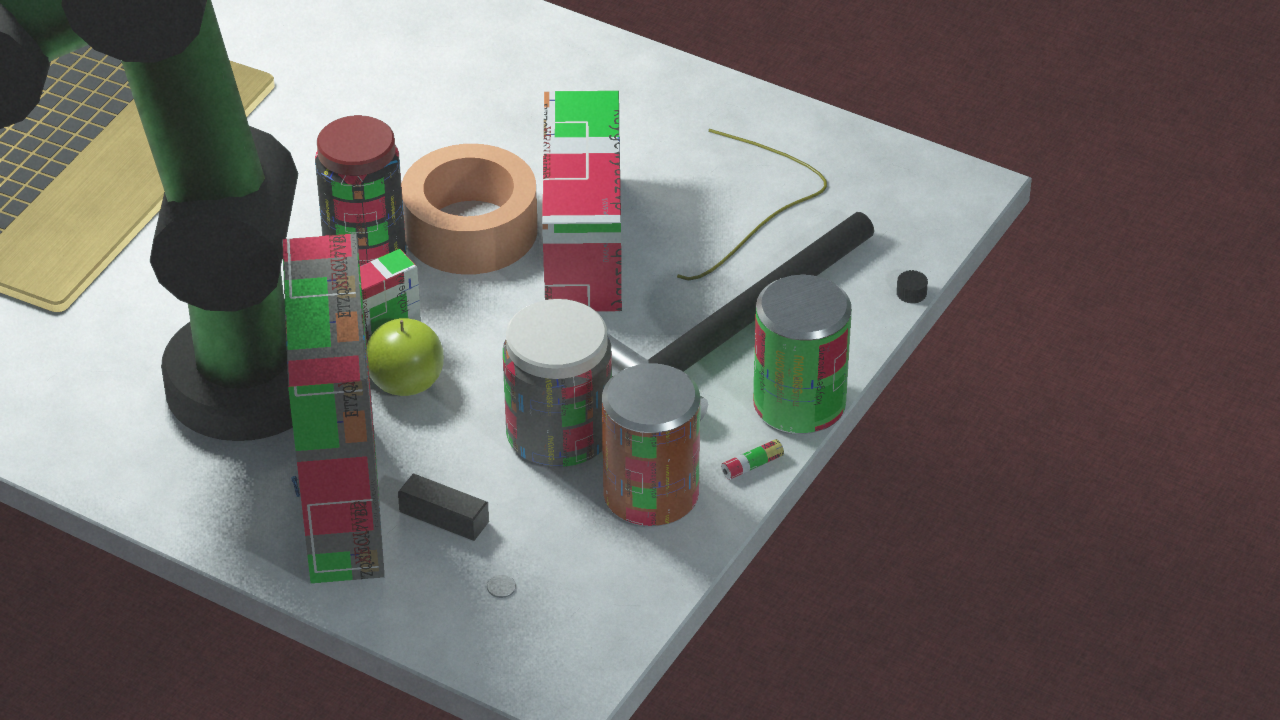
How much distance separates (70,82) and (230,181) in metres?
0.510

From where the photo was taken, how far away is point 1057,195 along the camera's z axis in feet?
12.917

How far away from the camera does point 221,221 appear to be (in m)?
2.279

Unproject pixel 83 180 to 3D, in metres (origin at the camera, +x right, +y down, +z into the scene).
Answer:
(-0.477, -0.154, 2.640)

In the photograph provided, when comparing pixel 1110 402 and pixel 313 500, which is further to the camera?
pixel 1110 402

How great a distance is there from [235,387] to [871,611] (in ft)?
3.886

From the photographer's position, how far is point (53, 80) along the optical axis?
273.8cm

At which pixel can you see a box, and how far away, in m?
(582, 198), 2.490 m

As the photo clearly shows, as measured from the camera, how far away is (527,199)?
2565 mm

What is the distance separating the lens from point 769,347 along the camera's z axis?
2378 mm

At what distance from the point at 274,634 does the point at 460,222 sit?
986mm

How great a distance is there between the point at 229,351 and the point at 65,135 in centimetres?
39.0

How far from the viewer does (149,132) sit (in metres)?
2.260

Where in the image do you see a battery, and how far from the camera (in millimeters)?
(752, 459), 2394 millimeters

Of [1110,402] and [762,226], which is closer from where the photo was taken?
[762,226]

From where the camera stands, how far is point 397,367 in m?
2.425

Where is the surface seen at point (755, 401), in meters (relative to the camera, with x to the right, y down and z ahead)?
(0.092, 0.033, 2.439)

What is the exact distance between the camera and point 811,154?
268.2cm
